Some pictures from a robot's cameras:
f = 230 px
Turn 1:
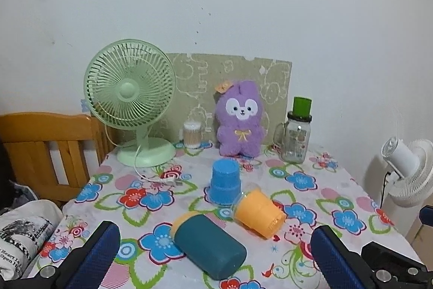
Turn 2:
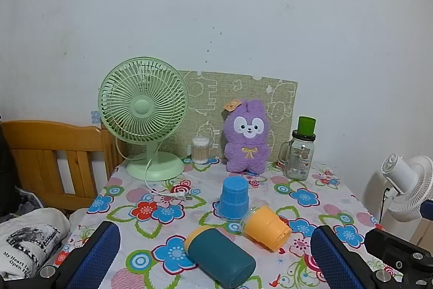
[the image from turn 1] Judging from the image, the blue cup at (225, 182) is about 10 cm long.
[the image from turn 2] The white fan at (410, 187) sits 65 cm from the camera.
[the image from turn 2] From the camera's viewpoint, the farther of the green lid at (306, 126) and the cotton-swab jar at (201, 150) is the cotton-swab jar.
